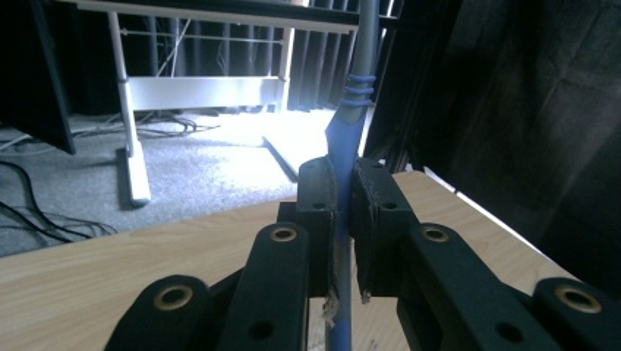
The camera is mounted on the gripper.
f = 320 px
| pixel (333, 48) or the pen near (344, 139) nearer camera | The pen near (344, 139). |
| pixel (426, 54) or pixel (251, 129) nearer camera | Pixel (426, 54). |
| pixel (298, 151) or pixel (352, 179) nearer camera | Pixel (352, 179). |
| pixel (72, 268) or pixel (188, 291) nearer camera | Pixel (188, 291). |
